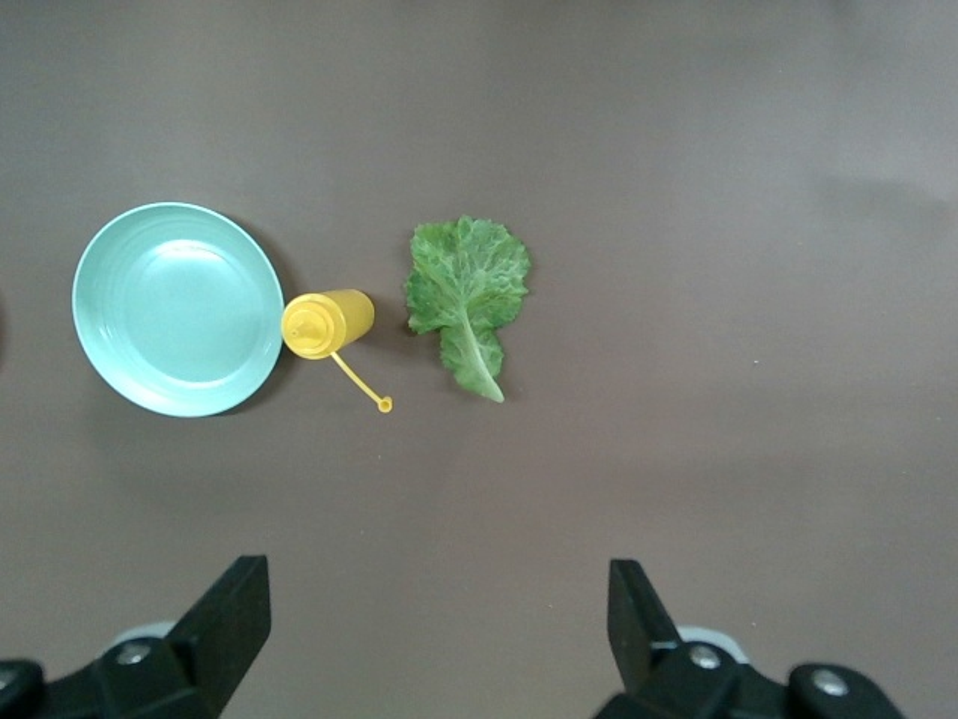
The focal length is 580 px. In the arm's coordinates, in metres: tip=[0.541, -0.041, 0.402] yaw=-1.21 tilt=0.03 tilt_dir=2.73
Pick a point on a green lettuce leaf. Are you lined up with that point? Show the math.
Green lettuce leaf: pixel (467, 291)
Where the gripper would land: (475, 372)
Offset right in the picture ≈ -0.007 m
Offset up in the picture ≈ 0.073 m
Picture right, in the arm's axes = (cos(yaw), sin(yaw)) = (cos(-1.21), sin(-1.21)) = (0.353, -0.936)
Picture up, in the arm's axes = (-sin(yaw), cos(yaw)) = (0.936, 0.353)
Move = offset right · picture right + offset up · picture up = -0.007 · (0.353, -0.936) + 0.073 · (0.936, 0.353) = (0.066, 0.032) m
Target = tip + move = (0.541, -0.041) + (0.066, 0.032) = (0.607, -0.009) m
Distance to move = √(0.066² + 0.032²) = 0.073 m
Lined up (within 0.02 m)? 0.073 ≥ 0.02, so no
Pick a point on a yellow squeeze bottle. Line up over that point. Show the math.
Yellow squeeze bottle: pixel (321, 321)
Where the gripper would land: (475, 372)
Offset right in the picture ≈ -0.105 m
Offset up in the picture ≈ 0.056 m
Picture right, in the arm's axes = (cos(yaw), sin(yaw)) = (cos(-1.21), sin(-1.21)) = (0.353, -0.936)
Picture up, in the arm's axes = (-sin(yaw), cos(yaw)) = (0.936, 0.353)
Move = offset right · picture right + offset up · picture up = -0.105 · (0.353, -0.936) + 0.056 · (0.936, 0.353) = (0.015, 0.118) m
Target = tip + move = (0.541, -0.041) + (0.015, 0.118) = (0.556, 0.077) m
Distance to move = √(0.015² + 0.118²) = 0.119 m
Lined up to begin with (within 0.02 m)? 0.119 ≥ 0.02, so no
